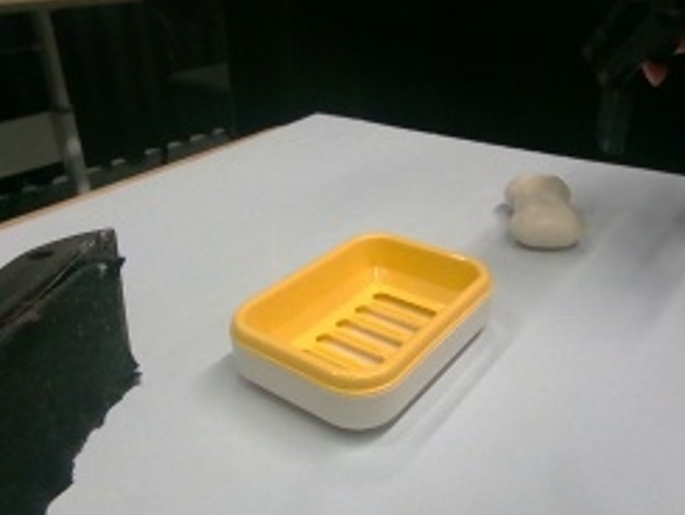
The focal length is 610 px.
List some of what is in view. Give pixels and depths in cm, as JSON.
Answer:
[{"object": "soap bar", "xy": [543, 216], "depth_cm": 41.7}, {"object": "soap dish", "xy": [364, 320], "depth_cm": 34.2}]

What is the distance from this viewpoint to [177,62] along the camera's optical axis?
247.7 cm

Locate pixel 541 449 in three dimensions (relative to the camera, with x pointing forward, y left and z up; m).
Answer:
(0.266, -0.087, -0.084)

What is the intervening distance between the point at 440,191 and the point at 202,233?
0.683ft

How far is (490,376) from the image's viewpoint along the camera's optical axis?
310 millimetres

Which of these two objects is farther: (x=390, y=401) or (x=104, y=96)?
(x=104, y=96)

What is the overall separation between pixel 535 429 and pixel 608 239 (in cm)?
22.0

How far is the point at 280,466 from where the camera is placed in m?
0.264

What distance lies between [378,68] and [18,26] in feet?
5.160

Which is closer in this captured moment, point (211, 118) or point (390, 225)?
point (390, 225)

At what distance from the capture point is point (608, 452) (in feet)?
0.860

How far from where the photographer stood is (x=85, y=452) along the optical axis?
27.6cm

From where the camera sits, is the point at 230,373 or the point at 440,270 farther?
the point at 440,270

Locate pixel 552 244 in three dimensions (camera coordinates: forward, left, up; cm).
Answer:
(42.2, -14.8, 0.9)

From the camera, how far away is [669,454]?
0.259 meters

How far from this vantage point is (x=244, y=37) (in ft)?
4.797

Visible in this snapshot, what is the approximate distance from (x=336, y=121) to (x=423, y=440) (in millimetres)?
542

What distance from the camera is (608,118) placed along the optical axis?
38.5 cm
